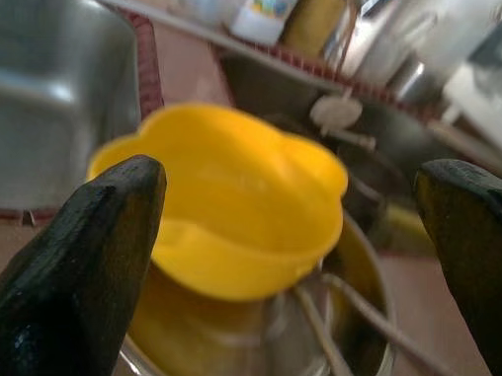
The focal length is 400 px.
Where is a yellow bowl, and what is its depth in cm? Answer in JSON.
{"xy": [247, 251], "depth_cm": 15.2}
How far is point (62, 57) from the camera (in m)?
0.447
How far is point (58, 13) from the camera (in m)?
0.420
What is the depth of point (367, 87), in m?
0.629
